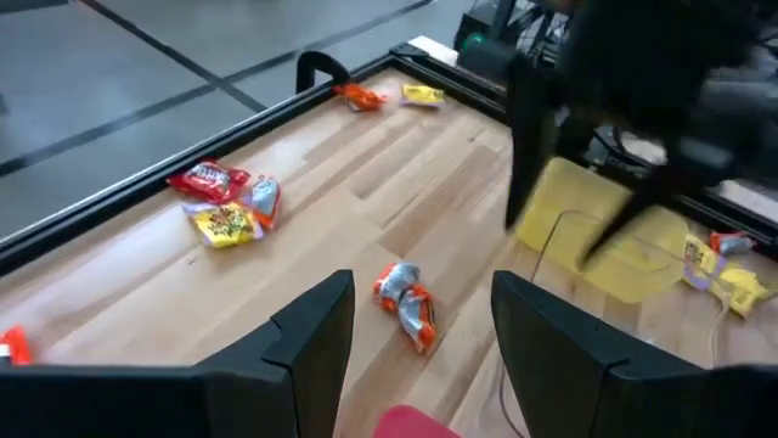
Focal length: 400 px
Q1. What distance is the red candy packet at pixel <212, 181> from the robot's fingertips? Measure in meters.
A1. Around 0.42 m to the red candy packet at pixel <212, 181>.

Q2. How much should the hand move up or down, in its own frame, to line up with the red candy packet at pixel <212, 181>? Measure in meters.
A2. In gripper coordinates, the vertical correction needed to align with the red candy packet at pixel <212, 181> is 0.06 m down.

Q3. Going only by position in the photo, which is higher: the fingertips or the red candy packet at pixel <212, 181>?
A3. In the photo, the red candy packet at pixel <212, 181> appears higher than the fingertips.

